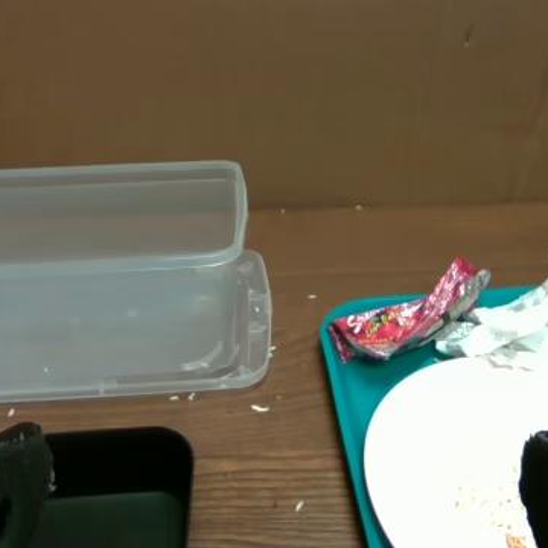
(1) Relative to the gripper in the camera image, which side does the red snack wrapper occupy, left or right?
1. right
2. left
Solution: 1
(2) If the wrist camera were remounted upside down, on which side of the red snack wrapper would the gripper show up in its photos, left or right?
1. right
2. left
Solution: 1
